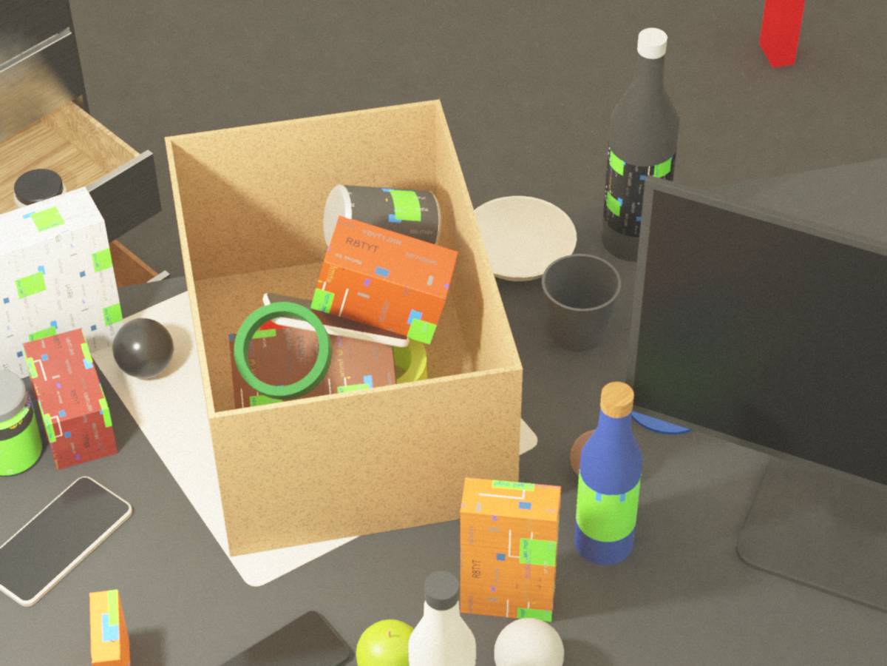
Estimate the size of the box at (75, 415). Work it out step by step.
True span: about 14.1 cm
Edges: (51, 336), (89, 460)
Apparent span = sqrt((89 - 51)^2 + (460 - 336)^2) = 130 px
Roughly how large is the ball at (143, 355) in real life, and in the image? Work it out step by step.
True span: about 6.6 cm
Edges: (143, 317), (143, 378)
Apparent span = 378 - 317 = 61 px
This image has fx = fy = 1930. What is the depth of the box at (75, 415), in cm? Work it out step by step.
Distance from the camera = focal length * true span / apparent span = 1930 * 14.1 / 130 = 209.3 cm
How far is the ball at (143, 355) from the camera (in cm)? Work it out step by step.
Distance from the camera = focal length * true span / apparent span = 1930 * 6.6 / 61 = 208.8 cm
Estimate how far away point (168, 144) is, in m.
2.06
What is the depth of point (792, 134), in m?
3.66
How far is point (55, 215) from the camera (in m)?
2.03
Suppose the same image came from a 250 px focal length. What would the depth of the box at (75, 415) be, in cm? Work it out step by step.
Distance from the camera = focal length * true span / apparent span = 250 * 14.1 / 130 = 27.1 cm
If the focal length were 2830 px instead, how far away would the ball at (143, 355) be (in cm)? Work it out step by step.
Distance from the camera = focal length * true span / apparent span = 2830 * 6.6 / 61 = 306.2 cm
